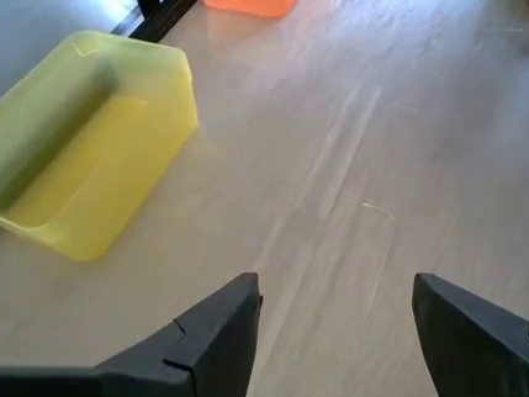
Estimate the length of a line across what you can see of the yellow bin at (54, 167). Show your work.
Physical size ≈ 13.6 cm
Edge pixels: (13, 89), (149, 189)
Size in the image = √((149 − 13)² + (189 − 89)²) = 169 px
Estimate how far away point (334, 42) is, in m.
0.42
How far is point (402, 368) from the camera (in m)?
0.25
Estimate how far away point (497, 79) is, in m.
0.37
